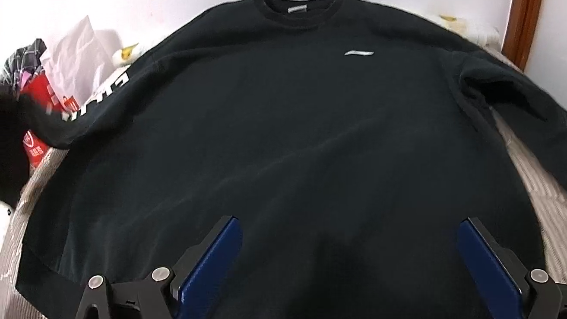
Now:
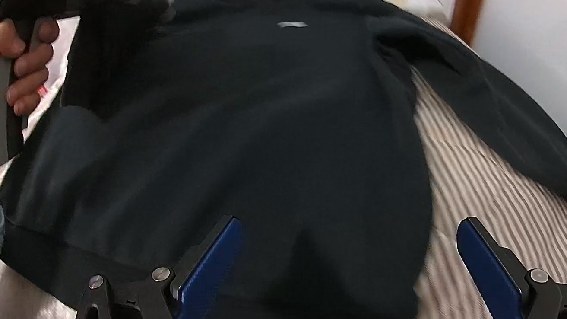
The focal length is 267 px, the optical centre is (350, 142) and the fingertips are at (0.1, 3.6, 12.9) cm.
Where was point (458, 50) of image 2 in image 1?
[542, 96]
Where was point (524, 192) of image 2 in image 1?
out of view
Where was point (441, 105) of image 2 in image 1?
[525, 152]
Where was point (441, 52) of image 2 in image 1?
[527, 99]
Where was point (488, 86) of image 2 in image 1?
out of view
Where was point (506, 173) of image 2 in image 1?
out of view
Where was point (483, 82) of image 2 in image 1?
[565, 130]
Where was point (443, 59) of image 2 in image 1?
[529, 105]
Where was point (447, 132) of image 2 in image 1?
[534, 182]
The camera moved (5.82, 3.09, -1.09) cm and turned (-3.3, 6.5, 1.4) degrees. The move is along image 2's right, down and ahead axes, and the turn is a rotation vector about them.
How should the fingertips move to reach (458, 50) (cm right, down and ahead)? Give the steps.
Same point in image 1: (542, 96)
Lens distortion: too large to triangulate
Depth ≈ 26.7 cm
Right of the camera ≈ 12.1 cm
Down from the camera ≈ -10.2 cm
Offset = (right, down, depth) - fingertips = (12.1, -10.2, 26.7) - (0.1, 3.6, 12.9) = (12.0, -13.8, 13.8) cm
If I closed now, would that point be between the fingertips? no
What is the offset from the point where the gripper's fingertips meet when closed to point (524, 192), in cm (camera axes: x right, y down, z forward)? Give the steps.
Same point in image 1: out of view, so can't triangulate
Depth ≈ 17.5 cm
Right of the camera ≈ 13.7 cm
Down from the camera ≈ 3.9 cm
Offset = (right, down, depth) - fingertips = (13.7, 3.9, 17.5) - (0.1, 3.6, 12.9) = (13.6, 0.3, 4.6) cm
If I closed now, would that point be between the fingertips? no
